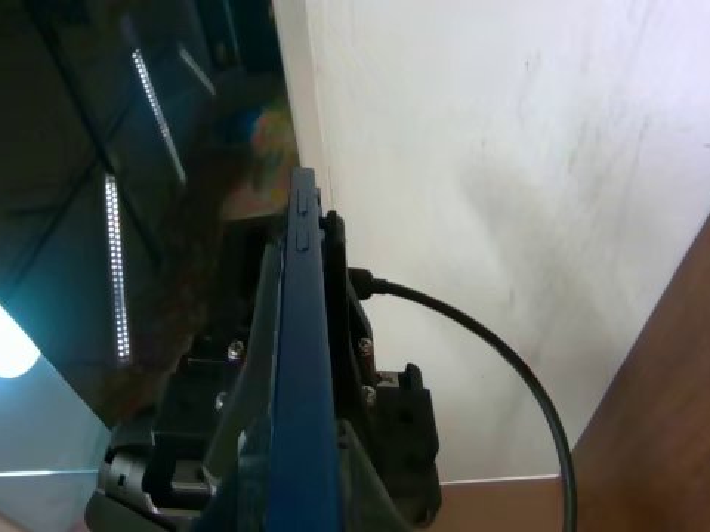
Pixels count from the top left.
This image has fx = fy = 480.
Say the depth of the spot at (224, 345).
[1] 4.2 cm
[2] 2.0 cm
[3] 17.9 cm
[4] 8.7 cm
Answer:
[3]
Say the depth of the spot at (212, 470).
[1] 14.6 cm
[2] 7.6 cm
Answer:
[1]
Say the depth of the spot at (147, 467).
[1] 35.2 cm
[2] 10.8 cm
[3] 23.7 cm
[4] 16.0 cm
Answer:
[4]
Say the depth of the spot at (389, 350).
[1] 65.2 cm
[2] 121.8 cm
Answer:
[1]
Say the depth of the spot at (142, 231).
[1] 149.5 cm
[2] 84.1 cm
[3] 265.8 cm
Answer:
[2]
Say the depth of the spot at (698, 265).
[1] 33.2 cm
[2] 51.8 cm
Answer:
[2]
